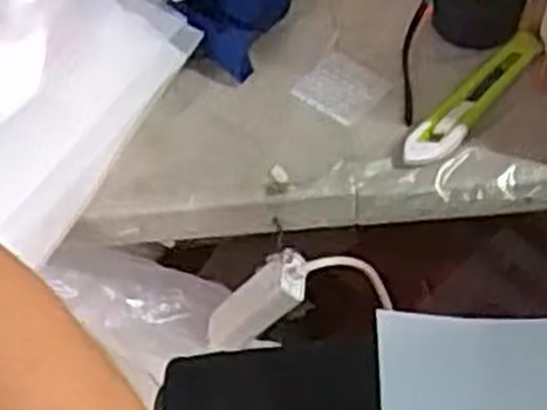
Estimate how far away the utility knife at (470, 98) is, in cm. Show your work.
Opposite edges: (405, 166), (538, 41)
True size parallel to the image plane ≈ 13.4 cm
Size in the image = sqrt((538 - 405)^2 + (166 - 41)^2) = 183 px
Focal length ≈ 940 px
Depth = focal length * true size / size in the image = 940 * 13.4 / 183 = 68.8 cm
